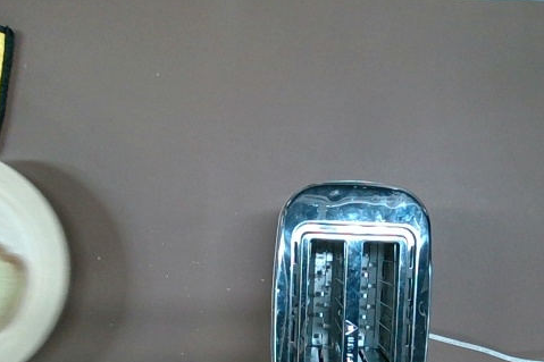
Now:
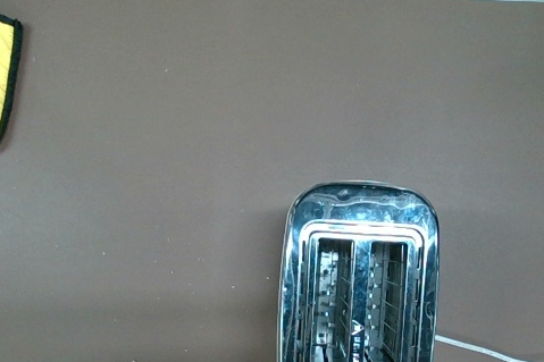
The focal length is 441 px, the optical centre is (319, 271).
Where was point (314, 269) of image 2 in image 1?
[306, 270]
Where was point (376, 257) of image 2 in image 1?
[370, 256]
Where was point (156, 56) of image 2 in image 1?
[147, 60]
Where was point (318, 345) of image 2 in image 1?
[314, 346]
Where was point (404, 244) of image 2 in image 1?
[396, 243]
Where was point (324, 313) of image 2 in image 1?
[318, 314]
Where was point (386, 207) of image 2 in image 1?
[377, 206]
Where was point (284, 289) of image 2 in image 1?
[277, 291]
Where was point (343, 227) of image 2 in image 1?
[335, 227]
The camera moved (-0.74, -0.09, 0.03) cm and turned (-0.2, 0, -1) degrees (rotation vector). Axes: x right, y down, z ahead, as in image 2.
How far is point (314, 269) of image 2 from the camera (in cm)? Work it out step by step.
In image 1: (306, 270)
Lens distortion: small
Corrected for the turn = (306, 270) rotated by (0.2, 0, 1) degrees = (306, 268)
Parallax in x = 306 − 314 = -8 px, too small to triangulate
Depth ≈ 42.7 cm
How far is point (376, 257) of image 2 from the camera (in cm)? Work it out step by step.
In image 1: (370, 256)
Lens distortion: small
Corrected for the turn = (370, 256) rotated by (0.2, 0, 1) degrees = (370, 255)
Parallax in x = 370 − 376 = -6 px, too small to triangulate
Depth ≈ 48.6 cm
